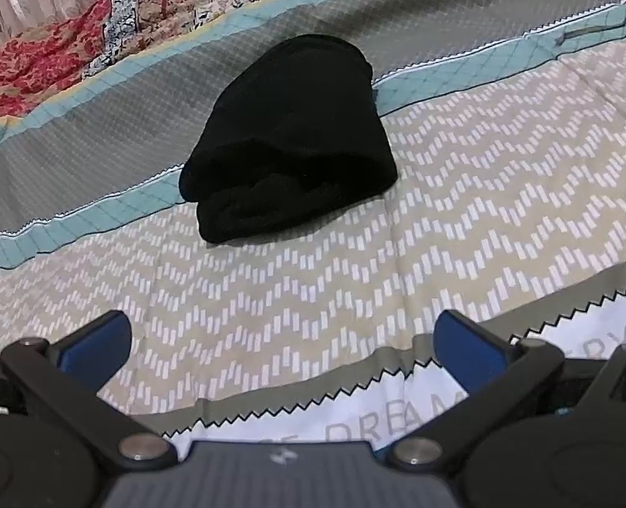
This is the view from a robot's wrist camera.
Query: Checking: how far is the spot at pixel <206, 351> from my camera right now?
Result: Its depth is about 334 mm.
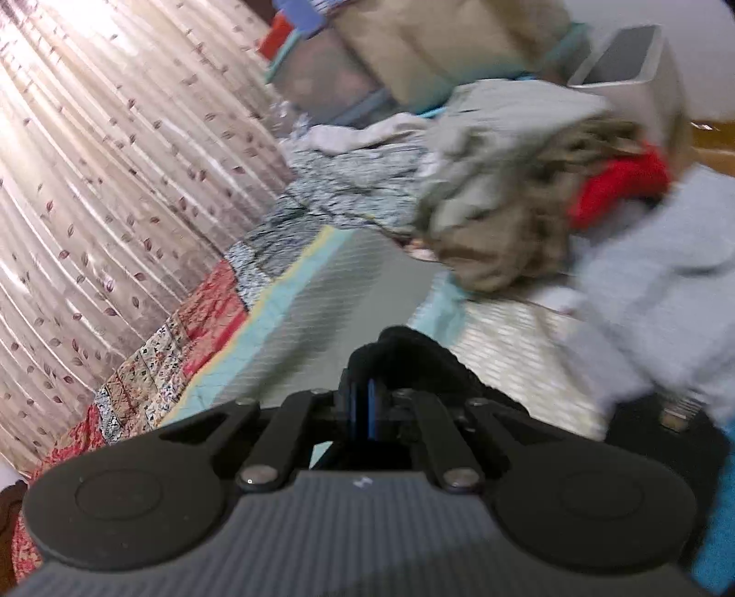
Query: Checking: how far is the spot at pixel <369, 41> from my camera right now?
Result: Its depth is about 570 mm.
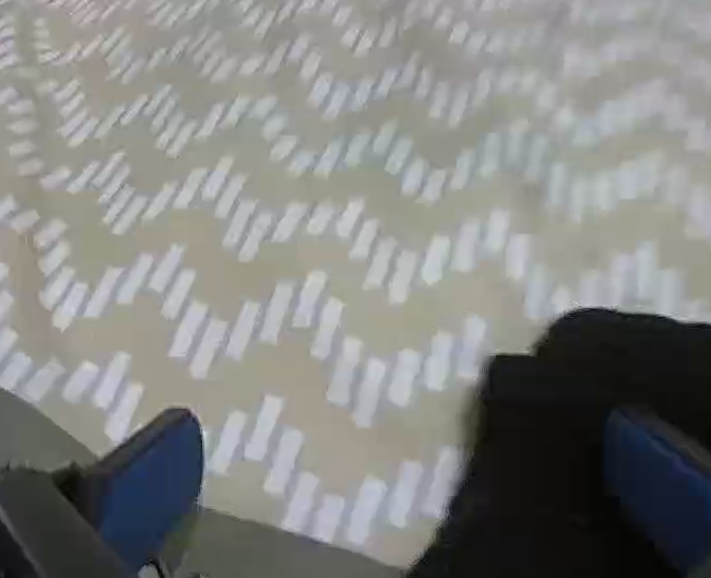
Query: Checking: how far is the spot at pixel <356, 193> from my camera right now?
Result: Its depth is about 225 mm.
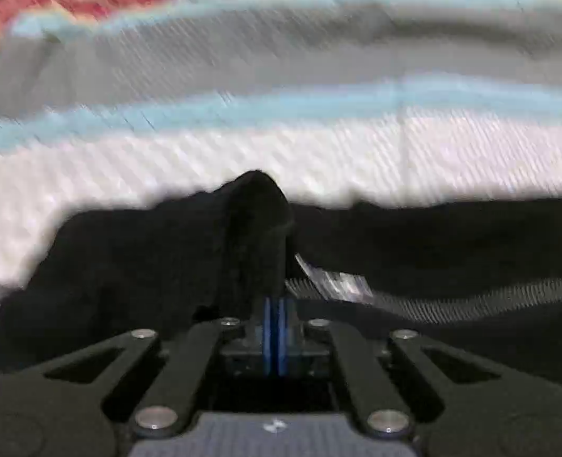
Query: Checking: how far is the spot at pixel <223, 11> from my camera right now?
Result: Its depth is about 639 mm.
